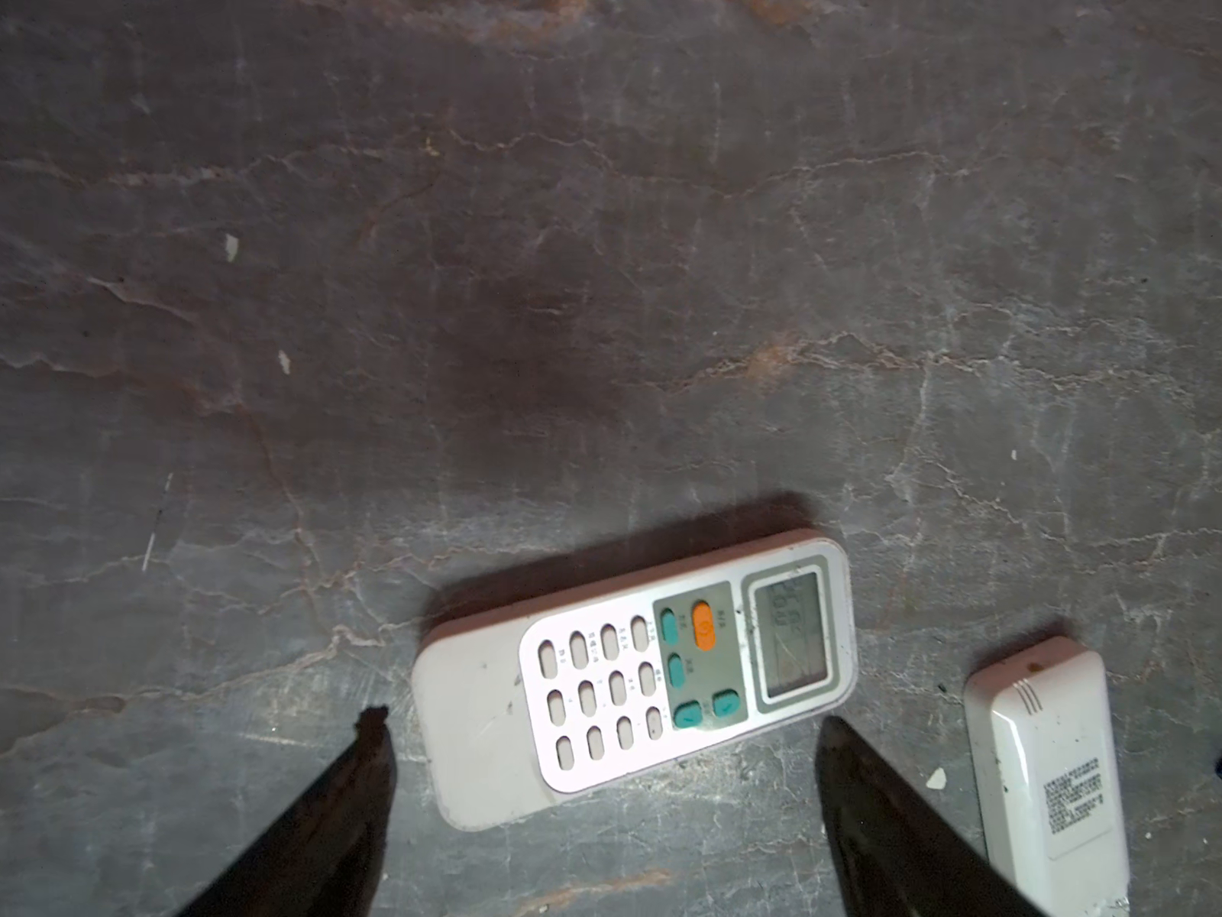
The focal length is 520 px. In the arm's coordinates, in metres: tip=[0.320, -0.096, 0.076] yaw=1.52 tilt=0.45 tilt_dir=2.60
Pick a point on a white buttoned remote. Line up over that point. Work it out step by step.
White buttoned remote: pixel (632, 674)
Spot straight below the gripper: (556, 629)
Gap right in the picture ≈ 0.023 m
Gap up in the picture ≈ -0.016 m
Picture right, in the arm's axes = (cos(yaw), sin(yaw)) = (cos(1.52), sin(1.52)) = (0.051, 0.999)
Picture up, in the arm's axes = (-sin(yaw), cos(yaw)) = (-0.999, 0.051)
Move = gap right × picture right + gap up × picture up = 0.023 × (0.051, 0.999) + (-0.016) × (-0.999, 0.051) = (0.017, 0.022) m
Target = tip + move = (0.320, -0.096) + (0.017, 0.022) = (0.337, -0.074) m
Distance to move = √(0.017² + 0.022²) = 0.028 m
Lined up before moving (within 0.02 m)? 0.028 ≥ 0.02, so no
